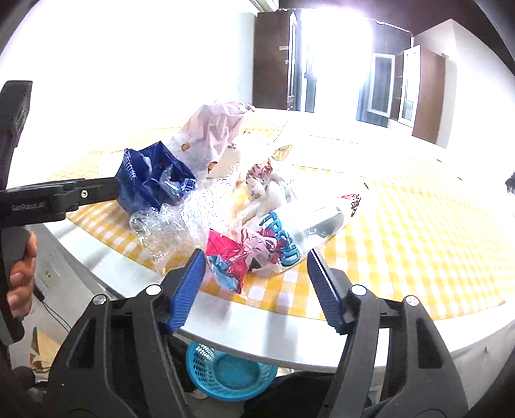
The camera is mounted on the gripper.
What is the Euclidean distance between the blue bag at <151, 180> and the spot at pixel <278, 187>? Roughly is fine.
137 mm.

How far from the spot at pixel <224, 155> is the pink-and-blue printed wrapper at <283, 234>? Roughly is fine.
140 mm.

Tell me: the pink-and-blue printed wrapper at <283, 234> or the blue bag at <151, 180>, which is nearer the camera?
The pink-and-blue printed wrapper.

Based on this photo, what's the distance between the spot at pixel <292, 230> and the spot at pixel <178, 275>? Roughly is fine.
105 mm.

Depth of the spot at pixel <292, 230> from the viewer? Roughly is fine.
165 mm.

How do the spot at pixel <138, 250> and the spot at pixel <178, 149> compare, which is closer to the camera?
The spot at pixel <138, 250>.

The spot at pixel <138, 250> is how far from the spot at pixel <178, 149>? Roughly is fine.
154 mm.

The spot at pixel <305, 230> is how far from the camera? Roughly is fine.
168 mm.

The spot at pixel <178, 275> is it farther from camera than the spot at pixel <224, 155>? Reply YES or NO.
NO.

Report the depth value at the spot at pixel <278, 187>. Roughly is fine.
190 mm.

